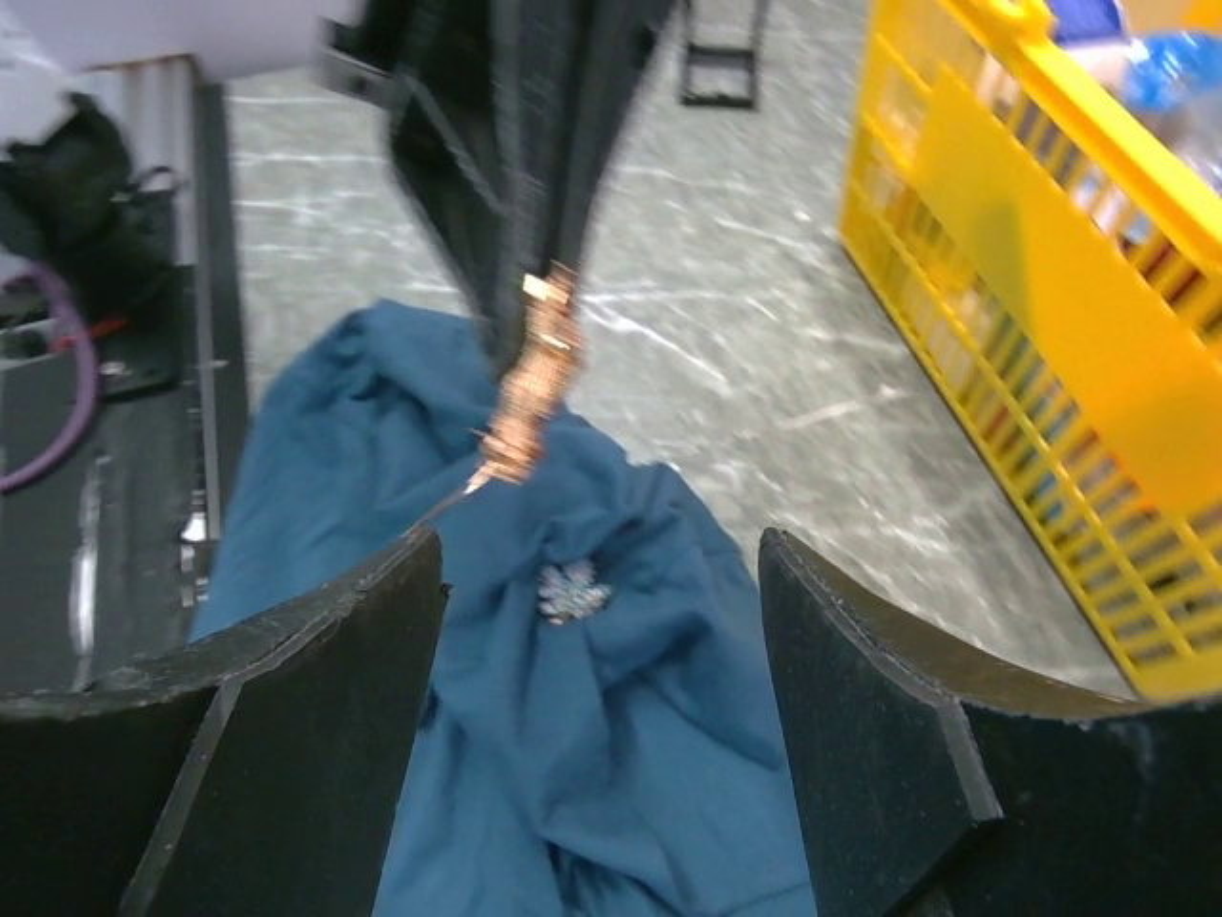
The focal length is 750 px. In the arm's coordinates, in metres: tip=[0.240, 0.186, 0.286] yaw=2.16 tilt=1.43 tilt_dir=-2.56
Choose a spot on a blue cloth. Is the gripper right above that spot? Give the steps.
Blue cloth: at (600, 772)
Going straight down, the gripper lands at: (606, 763)
Offset right in the picture ≈ -0.003 m
Offset up in the picture ≈ -0.004 m
Picture right, in the arm's axes = (cos(yaw), sin(yaw)) = (cos(2.16), sin(2.16)) = (-0.556, 0.831)
Picture up, in the arm's axes = (-sin(yaw), cos(yaw)) = (-0.831, -0.556)
Move = offset right · picture right + offset up · picture up = -0.003 · (-0.556, 0.831) + (-0.004) · (-0.831, -0.556) = (0.005, 0.000) m
Target = tip + move = (0.240, 0.186) + (0.005, 0.000) = (0.245, 0.186) m
Length of the move = √(0.005² + 0.000²) = 0.005 m
Lined up (within 0.02 m)? 0.005 < 0.02, so yes
